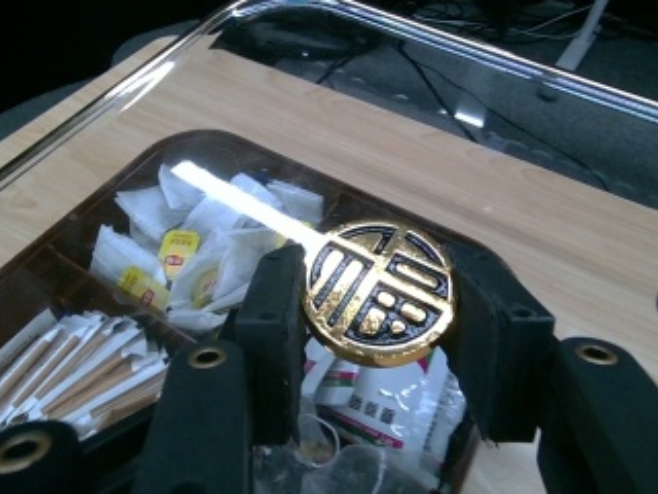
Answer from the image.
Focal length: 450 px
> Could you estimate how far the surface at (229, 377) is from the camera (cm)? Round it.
6
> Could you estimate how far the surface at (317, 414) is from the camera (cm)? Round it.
21
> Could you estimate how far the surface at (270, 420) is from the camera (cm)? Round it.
8
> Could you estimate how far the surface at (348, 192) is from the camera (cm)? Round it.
28
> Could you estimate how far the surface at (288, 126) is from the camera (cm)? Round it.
40
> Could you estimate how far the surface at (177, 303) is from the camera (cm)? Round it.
25
